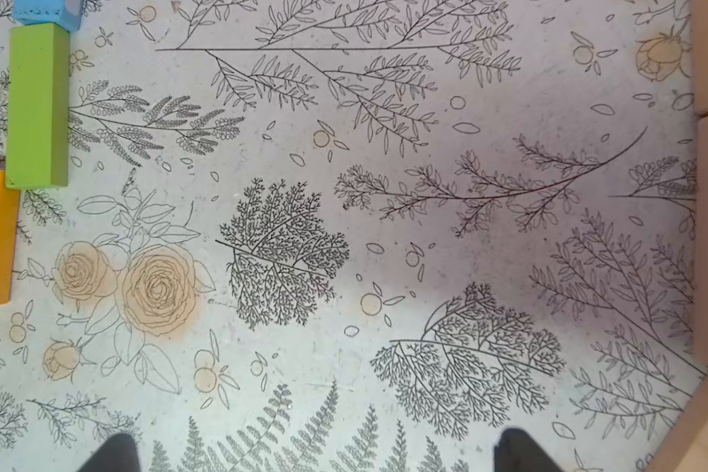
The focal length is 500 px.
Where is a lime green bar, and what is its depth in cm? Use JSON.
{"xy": [37, 141], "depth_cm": 23.6}
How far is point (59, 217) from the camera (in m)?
0.245
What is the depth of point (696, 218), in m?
0.196
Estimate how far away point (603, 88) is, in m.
0.210
